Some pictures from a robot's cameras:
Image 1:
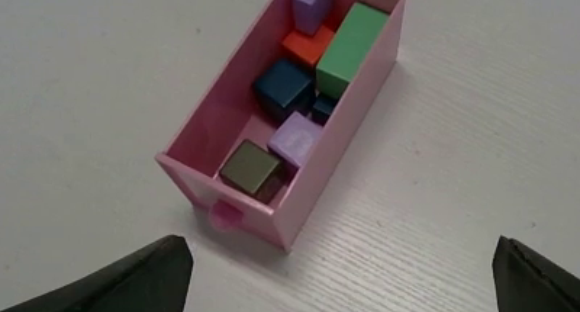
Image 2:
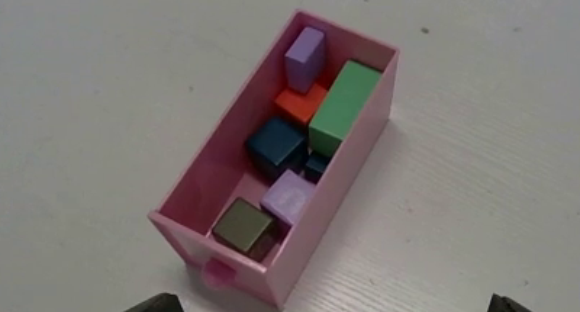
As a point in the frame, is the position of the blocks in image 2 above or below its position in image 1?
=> below
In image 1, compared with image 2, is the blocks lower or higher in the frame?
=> higher
